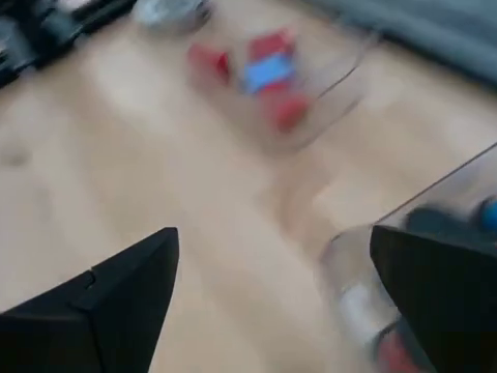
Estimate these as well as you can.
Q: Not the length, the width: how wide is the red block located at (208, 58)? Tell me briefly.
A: About 0.035 m across.
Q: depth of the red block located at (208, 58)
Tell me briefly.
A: Depth: 0.446 m.
